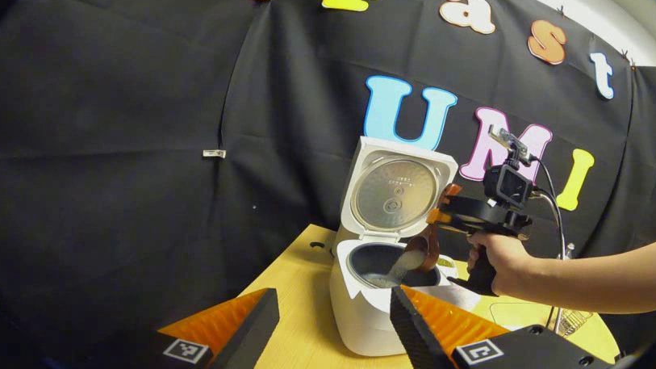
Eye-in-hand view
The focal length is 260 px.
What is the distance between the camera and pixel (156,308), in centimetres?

Approx. 70.8 cm.

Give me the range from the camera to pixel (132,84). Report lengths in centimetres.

Approx. 47.2 cm.

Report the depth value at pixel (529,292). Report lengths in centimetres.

Approx. 22.2 cm.

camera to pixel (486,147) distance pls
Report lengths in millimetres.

Approx. 812 mm.

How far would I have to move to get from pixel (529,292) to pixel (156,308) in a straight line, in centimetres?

Approx. 109.0 cm.

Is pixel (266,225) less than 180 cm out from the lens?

Yes.

